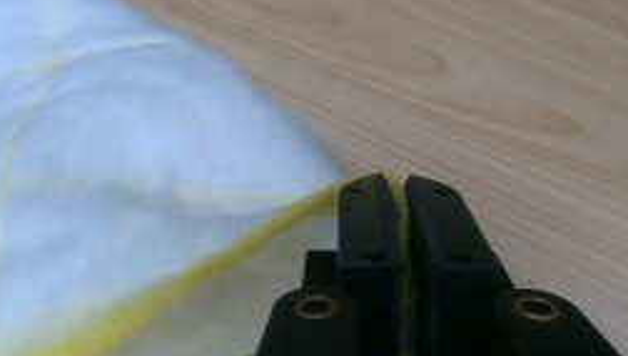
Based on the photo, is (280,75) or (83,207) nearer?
(83,207)

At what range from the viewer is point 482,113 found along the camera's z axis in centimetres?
18.0

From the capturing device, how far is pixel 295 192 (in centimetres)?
16.0

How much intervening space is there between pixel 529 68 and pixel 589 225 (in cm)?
6.2

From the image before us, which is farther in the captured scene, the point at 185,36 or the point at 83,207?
the point at 185,36

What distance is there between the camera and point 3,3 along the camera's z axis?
0.657 ft

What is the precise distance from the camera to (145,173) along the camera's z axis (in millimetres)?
163

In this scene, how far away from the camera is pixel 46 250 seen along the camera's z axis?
14.2cm

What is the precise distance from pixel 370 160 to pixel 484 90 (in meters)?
0.050

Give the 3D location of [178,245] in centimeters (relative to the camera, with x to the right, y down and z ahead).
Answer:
(-3.6, 1.8, 14.4)

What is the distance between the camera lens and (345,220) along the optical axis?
0.306ft

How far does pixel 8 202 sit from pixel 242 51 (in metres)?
0.088

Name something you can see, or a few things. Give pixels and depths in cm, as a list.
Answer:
- cloth [1, 185]: 15.8 cm

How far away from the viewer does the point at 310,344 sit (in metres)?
0.065

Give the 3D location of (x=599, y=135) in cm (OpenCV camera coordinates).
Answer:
(9.5, -1.4, 17.6)

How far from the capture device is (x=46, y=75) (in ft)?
0.599

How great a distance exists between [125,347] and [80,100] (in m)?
0.088

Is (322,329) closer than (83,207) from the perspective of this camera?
Yes
